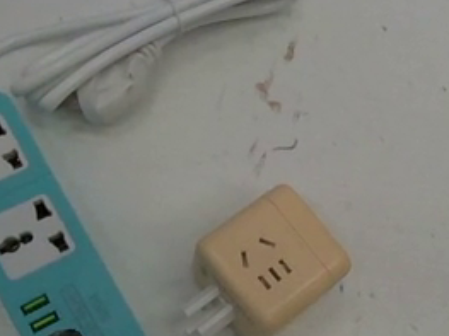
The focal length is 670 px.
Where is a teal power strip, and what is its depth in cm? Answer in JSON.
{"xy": [55, 285], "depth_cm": 31.3}
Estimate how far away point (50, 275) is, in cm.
31.5
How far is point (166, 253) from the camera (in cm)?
36.2
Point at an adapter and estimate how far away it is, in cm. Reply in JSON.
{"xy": [270, 260], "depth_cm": 31.3}
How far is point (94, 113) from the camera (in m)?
0.353
